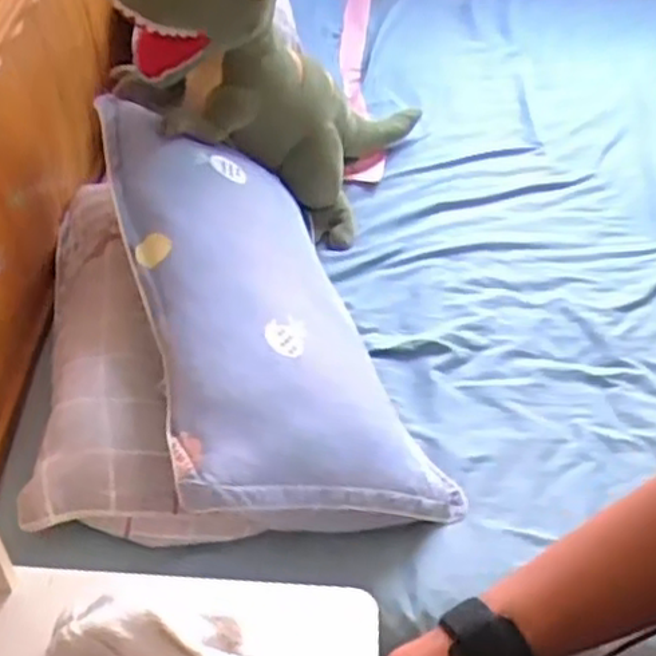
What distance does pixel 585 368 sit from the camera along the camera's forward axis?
4.465ft

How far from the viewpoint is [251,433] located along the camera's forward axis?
944mm

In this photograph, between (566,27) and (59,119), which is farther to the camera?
(566,27)

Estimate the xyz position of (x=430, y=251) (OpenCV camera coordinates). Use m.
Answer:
(0.181, -0.135, 1.548)

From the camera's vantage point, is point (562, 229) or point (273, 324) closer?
point (273, 324)

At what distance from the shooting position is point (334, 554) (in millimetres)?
1062

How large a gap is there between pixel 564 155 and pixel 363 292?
2.046 feet

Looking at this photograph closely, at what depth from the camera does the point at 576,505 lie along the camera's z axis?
45.98 inches

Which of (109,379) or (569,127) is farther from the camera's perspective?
(569,127)

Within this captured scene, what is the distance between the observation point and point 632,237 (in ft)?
5.330

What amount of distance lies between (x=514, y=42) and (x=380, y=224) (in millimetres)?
789

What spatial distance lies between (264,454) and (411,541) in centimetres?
25.6

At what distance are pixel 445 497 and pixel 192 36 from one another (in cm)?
70.0

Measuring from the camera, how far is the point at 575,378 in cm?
134.5

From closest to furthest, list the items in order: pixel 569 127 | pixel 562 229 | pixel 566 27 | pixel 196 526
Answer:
1. pixel 196 526
2. pixel 562 229
3. pixel 569 127
4. pixel 566 27

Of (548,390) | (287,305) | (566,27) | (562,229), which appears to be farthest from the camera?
(566,27)

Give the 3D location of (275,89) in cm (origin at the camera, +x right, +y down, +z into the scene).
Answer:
(-8.5, -38.1, 140.0)

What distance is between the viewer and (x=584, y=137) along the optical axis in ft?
6.009

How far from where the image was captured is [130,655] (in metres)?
0.604

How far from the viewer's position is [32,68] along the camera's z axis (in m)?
1.279

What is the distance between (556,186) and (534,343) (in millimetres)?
449

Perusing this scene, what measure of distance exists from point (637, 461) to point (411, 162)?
0.819m

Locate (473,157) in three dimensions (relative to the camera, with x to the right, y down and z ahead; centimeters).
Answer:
(29.6, -34.8, 180.0)
